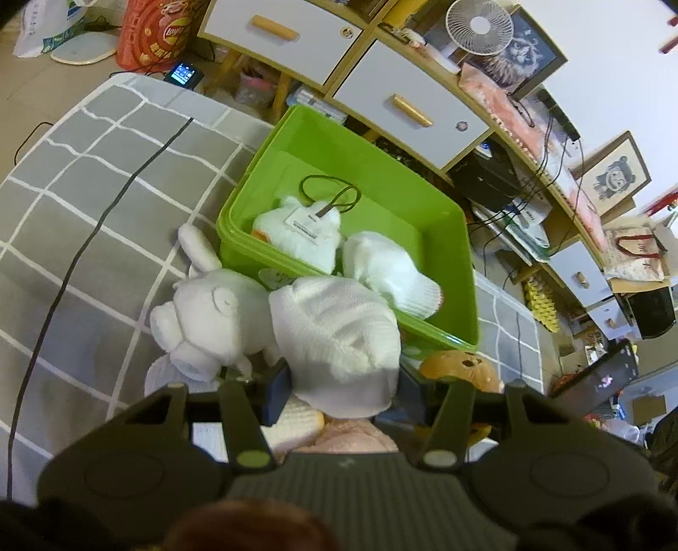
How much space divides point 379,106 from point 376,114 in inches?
0.99

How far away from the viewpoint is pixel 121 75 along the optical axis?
25.5cm

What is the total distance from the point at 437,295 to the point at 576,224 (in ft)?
3.05

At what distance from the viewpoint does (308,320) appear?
0.14 meters

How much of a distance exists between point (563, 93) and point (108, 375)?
1296 millimetres

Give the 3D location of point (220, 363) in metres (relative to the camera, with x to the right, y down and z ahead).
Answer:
(-0.073, 0.042, 0.170)

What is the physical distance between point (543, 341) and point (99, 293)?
152.6 centimetres

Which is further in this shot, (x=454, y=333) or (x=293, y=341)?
(x=454, y=333)

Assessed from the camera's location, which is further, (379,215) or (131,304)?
(379,215)

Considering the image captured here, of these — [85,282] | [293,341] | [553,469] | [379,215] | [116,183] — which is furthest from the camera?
[379,215]

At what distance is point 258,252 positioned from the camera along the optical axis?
7.94 inches

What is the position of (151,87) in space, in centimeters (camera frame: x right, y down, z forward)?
(-24.2, -25.3, 27.3)

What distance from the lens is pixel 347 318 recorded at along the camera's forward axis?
0.14 metres

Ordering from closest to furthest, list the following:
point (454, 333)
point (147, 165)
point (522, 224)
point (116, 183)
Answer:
point (116, 183)
point (147, 165)
point (454, 333)
point (522, 224)

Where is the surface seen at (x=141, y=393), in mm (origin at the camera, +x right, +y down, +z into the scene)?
(-138, 69, 173)

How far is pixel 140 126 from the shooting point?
24.7 cm

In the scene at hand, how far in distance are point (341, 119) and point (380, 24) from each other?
29.8cm

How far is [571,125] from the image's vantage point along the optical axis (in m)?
0.78

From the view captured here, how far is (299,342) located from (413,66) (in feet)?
2.44

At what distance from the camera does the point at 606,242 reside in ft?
3.16

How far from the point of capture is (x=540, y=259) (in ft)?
3.21

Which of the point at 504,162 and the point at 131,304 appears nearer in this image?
the point at 131,304

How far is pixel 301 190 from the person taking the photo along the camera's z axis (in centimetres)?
33.5
